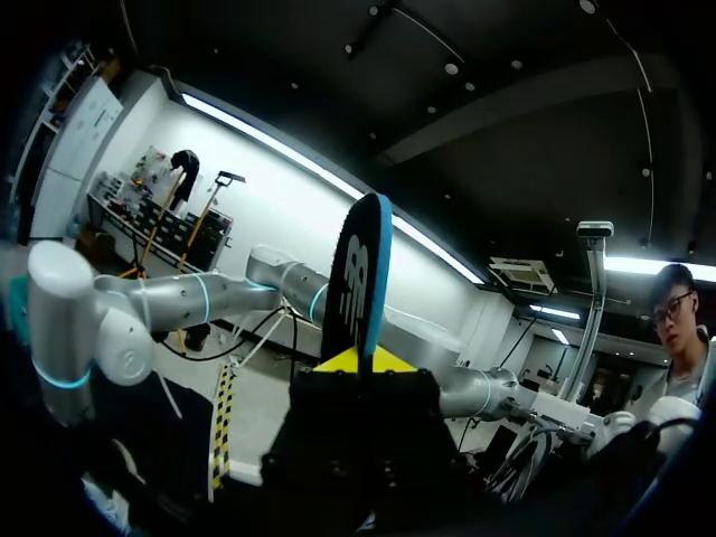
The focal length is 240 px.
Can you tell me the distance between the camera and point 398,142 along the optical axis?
2443 millimetres

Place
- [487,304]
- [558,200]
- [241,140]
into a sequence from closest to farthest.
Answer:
[558,200]
[241,140]
[487,304]

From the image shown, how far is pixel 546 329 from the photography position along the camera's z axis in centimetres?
463.2

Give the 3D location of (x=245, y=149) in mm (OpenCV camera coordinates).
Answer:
(-1648, -1614, 2744)

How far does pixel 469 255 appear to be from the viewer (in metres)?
3.947

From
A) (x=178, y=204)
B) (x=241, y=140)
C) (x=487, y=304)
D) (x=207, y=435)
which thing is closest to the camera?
(x=207, y=435)

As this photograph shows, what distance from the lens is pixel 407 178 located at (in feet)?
10.953

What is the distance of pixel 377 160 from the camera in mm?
2987

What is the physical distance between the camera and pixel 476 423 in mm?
3087

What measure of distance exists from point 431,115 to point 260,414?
3199mm

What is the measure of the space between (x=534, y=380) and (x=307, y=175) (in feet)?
22.169

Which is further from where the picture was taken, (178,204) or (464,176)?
(464,176)

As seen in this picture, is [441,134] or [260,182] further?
[260,182]

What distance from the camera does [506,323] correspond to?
4.472 meters

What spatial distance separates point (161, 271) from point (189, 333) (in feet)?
3.885

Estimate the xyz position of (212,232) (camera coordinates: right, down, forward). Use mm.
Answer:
(-1742, -368, 2311)

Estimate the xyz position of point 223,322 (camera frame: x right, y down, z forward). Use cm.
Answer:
(-198.3, 83.7, 286.0)

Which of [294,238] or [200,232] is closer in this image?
[200,232]

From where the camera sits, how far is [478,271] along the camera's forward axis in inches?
158.35

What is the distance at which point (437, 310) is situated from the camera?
13.783 ft

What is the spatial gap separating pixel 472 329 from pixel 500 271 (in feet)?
4.755

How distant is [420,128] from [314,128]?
1.462m

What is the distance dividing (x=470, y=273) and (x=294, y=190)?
3.364m
